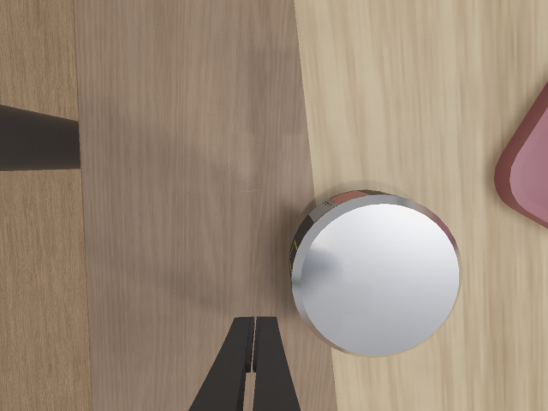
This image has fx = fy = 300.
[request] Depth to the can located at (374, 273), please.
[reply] about 14.5 cm
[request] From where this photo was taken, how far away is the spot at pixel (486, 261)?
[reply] about 18.1 cm
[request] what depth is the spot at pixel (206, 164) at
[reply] about 17.3 cm
